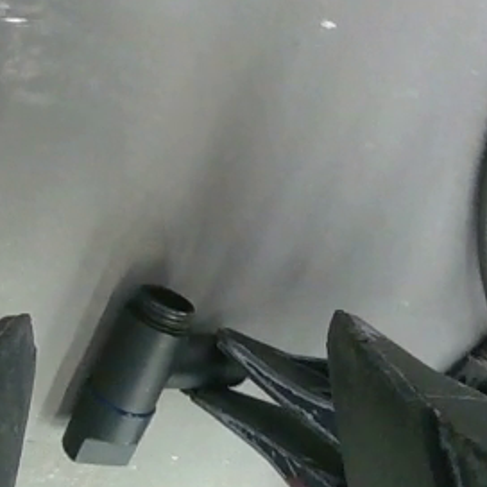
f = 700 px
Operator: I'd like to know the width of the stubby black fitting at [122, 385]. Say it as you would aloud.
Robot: twenty-four millimetres
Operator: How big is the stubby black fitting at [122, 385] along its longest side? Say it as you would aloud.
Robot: sixty-seven millimetres
